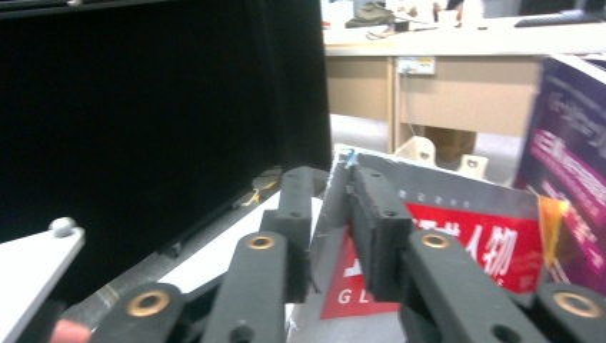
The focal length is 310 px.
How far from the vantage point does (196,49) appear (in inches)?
49.32

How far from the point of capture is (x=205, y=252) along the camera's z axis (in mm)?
489

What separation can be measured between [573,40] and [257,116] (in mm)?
1308

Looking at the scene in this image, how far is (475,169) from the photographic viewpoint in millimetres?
330

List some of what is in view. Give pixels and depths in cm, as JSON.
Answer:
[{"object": "purple book", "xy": [563, 156], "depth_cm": 18.1}]

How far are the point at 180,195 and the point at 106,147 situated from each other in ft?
1.263

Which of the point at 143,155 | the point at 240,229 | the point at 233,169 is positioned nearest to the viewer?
the point at 240,229

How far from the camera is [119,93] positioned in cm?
106.6

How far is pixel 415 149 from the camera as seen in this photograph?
0.363m

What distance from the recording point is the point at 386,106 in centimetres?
164.2

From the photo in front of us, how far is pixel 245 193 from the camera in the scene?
1.722m

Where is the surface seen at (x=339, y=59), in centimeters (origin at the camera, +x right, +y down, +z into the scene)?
(20.1, -61.6, 167.4)

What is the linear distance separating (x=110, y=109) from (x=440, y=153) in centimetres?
171.5

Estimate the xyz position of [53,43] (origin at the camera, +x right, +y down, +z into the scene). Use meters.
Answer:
(-0.719, -0.375, 0.890)

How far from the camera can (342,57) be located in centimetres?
165.9

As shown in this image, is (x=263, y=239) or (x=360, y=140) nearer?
(x=263, y=239)

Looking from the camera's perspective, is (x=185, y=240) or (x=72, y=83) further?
(x=185, y=240)

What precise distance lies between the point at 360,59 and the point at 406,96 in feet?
0.996
